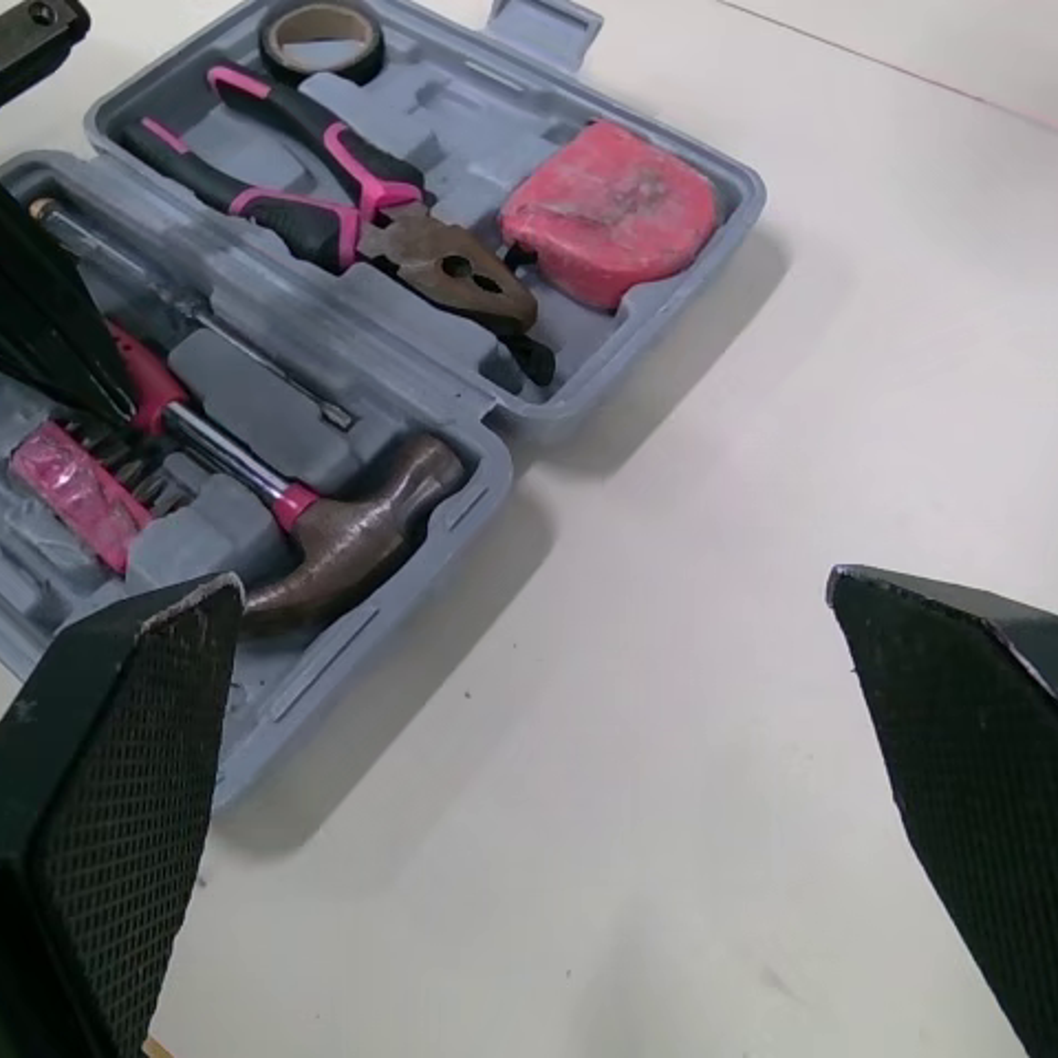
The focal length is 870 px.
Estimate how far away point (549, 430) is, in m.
0.231
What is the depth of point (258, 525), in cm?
21.7
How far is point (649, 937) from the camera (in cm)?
18.6
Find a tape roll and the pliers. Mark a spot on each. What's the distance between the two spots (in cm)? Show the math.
Tape roll: pixel (311, 38), depth ~ 31.8 cm
Pliers: pixel (389, 232), depth ~ 26.1 cm
Difference in the image plane ~ 9.9 cm
Depth difference = 31.8 - 26.1 = 5.7 cm
Total distance = sqrt(difference in the image plane**2 + depth difference**2) = sqrt(9.9**2 + 5.7**2) = 11.4 cm
